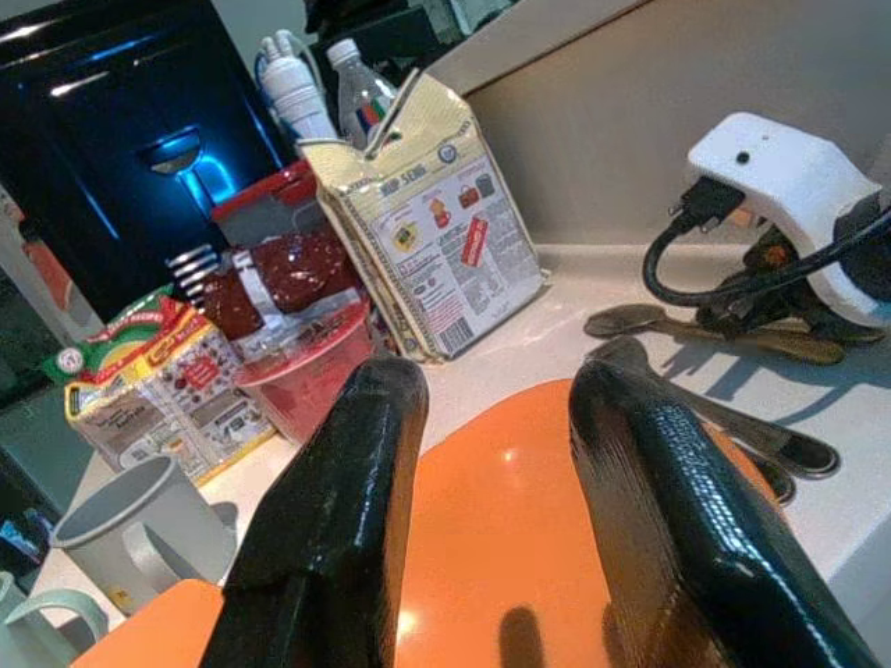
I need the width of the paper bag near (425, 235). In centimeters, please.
15.1
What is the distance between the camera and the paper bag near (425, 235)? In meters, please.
0.480
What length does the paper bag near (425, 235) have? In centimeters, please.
21.2
